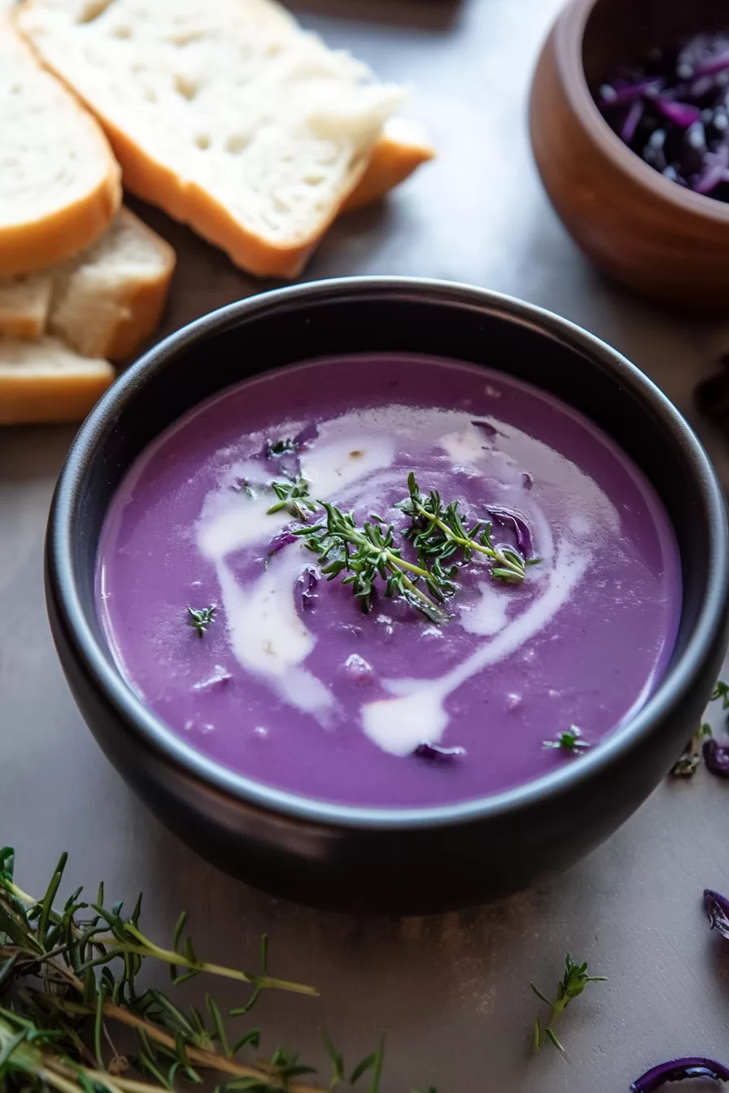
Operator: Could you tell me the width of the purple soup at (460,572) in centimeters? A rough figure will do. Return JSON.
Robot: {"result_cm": 12}
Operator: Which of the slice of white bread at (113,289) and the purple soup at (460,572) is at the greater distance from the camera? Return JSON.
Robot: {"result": "slice of white bread"}
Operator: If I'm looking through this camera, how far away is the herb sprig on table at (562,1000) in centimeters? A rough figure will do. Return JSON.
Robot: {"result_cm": 34}
